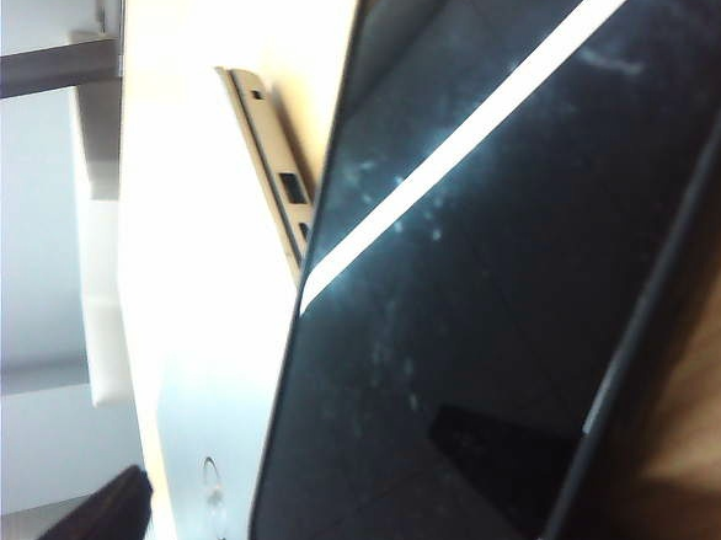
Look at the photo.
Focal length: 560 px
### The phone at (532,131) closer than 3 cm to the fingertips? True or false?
false

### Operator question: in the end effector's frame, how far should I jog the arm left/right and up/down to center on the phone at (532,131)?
right: 2.7 cm, then up: 5.8 cm

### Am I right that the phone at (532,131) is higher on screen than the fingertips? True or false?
true

